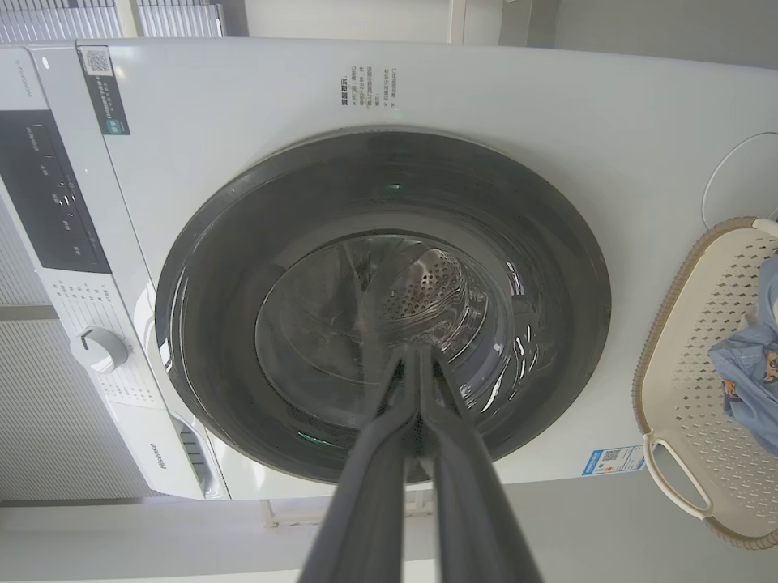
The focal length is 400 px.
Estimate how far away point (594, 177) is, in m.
0.401
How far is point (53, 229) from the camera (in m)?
0.385
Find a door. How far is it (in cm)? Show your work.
Position in the image: (213, 268)
Endpoints: (164, 334), (605, 265)
Span in pixels = √((605 − 164)² + (334 − 265)²) = 446 px
Physical span ≈ 44.7 cm
Distance from the camera = focal length × physical span / span in pixels = 400 × 44.7 / 446 = 40.1 cm
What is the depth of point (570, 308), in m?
0.428
